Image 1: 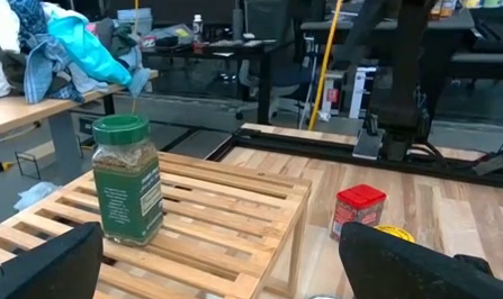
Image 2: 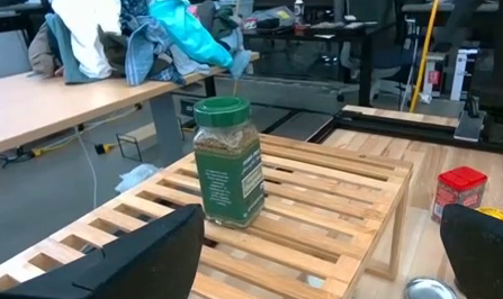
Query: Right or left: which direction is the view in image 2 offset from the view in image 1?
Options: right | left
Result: left
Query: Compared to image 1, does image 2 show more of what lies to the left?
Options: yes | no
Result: yes
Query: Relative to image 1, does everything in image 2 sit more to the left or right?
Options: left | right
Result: right
